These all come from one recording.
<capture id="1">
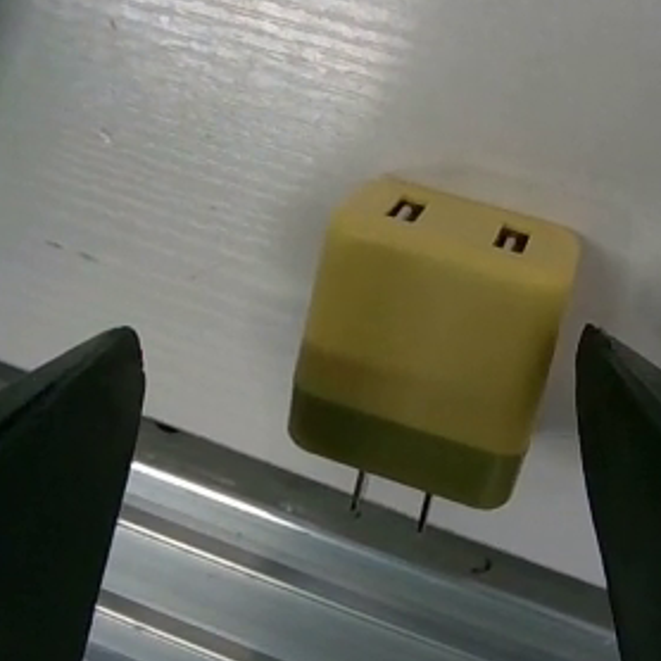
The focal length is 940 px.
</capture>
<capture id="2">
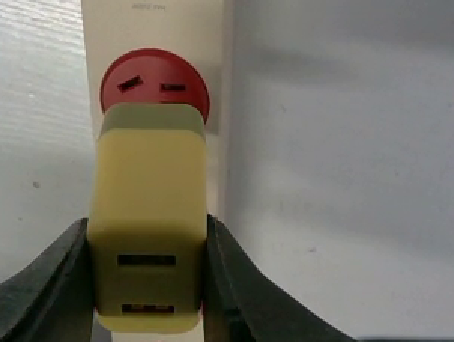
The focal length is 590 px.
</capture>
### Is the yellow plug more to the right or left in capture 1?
right

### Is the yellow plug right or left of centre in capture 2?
left

